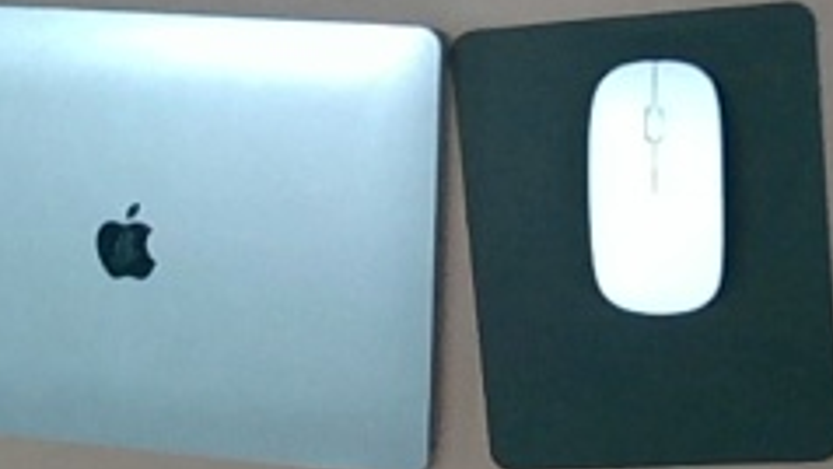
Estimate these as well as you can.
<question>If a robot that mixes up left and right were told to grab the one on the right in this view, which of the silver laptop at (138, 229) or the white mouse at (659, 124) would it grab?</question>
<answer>the silver laptop</answer>
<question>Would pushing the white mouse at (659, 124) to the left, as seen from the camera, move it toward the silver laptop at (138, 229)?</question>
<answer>yes</answer>
